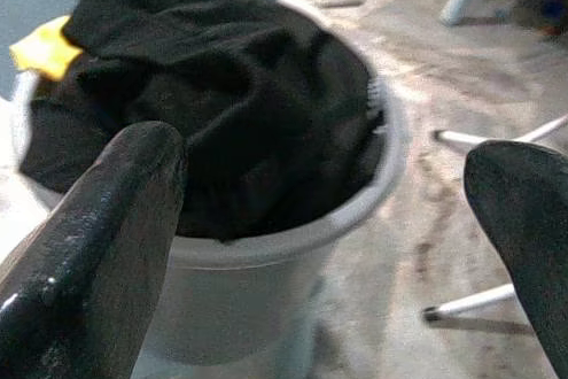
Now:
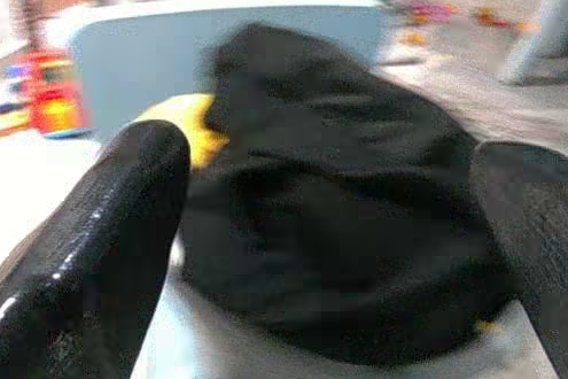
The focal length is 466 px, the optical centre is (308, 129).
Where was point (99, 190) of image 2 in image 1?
on the gripper
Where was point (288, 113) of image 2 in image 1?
[142, 21]
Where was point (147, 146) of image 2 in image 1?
on the gripper
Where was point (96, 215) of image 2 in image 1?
on the gripper
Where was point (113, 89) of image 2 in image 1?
out of view
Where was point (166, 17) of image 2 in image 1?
out of view
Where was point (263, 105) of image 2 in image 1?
[119, 15]
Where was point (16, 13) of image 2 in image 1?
out of view
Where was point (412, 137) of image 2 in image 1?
[248, 36]
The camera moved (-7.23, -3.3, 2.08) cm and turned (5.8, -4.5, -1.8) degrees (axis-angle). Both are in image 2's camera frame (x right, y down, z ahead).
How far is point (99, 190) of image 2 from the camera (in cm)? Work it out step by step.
Same point in image 1: it moves with the camera, so can't triangulate
Estimated depth: about 6.8 cm
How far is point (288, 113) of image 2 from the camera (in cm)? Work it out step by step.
Same point in image 1: (142, 21)
Lens distortion: small
Without the rotation = (142, 21) rotated by (-5.8, 4.5, 1.8) degrees = (187, 67)
Shift in x = 187 - 288 = -101 px
Pixels from centre = 187 - 308 = -121 px
Depth = (focal length * move right - pixels from centre * move ahead) / shift = (466 * (-7.23) - (-121) * 2.08) / (-101) = (-3369.18 - (-251.68)) / (-101) = -3117.5 / (-101) = 30.9 cm
